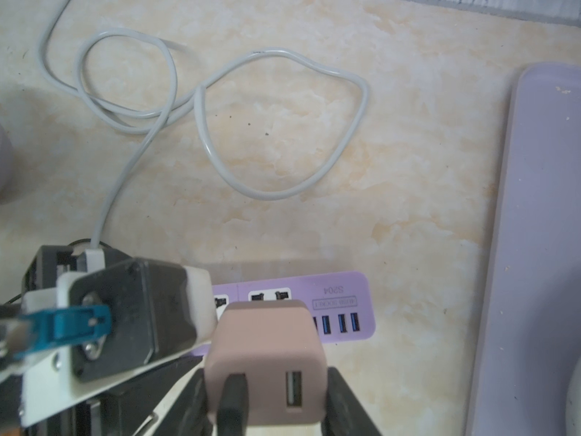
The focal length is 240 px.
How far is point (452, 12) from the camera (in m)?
0.282
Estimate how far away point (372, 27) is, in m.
0.284
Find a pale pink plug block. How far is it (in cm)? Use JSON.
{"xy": [266, 358], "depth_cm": 8.0}
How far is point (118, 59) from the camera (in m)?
0.294
